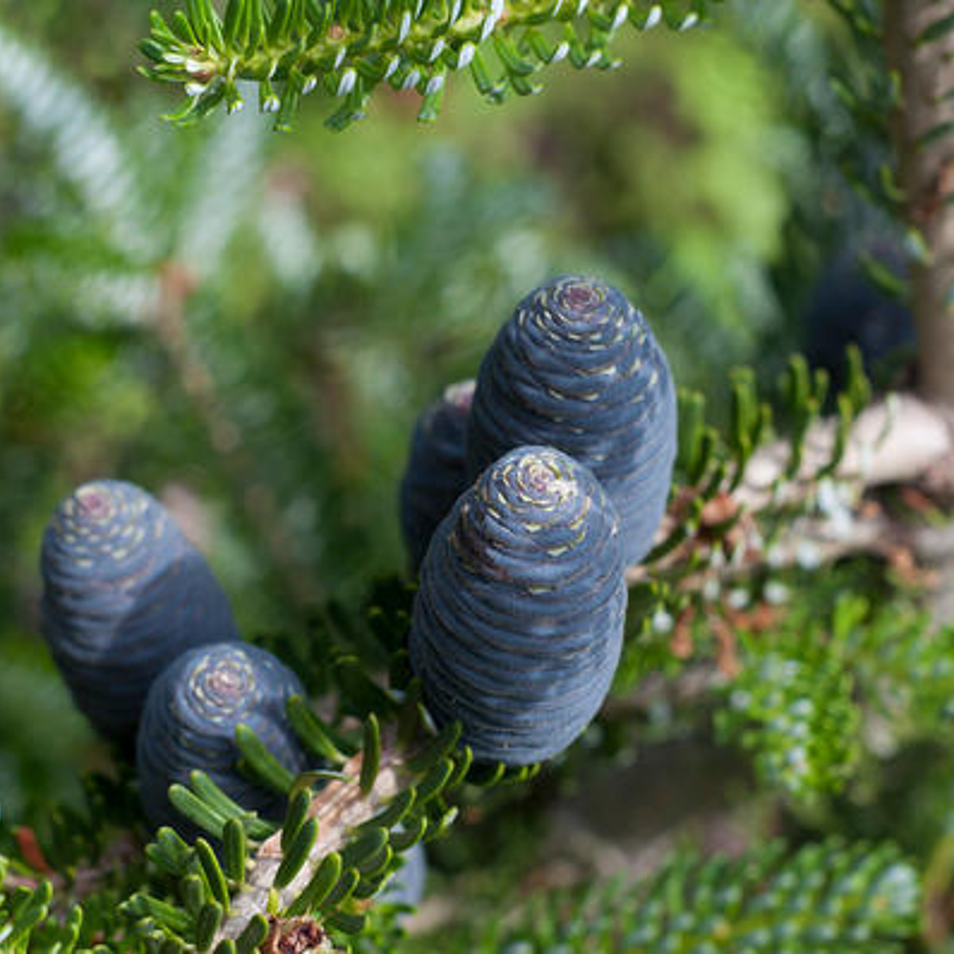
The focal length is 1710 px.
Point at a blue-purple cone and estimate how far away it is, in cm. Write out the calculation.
Position in the image: (521, 607)
Opposite edges: (499, 761), (545, 449)
Apparent size = sqrt((545 - 499)**2 + (761 - 449)**2) = 315 px
Real size ~ 4.3 cm
Distance from the camera = focal length * real size / apparent size = 1710 * 4.3 / 315 = 23.3 cm
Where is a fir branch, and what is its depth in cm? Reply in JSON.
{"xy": [63, 130], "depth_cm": 43.7}
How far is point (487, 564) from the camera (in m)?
0.231
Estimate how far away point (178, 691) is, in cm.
25.2
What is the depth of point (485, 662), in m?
0.238
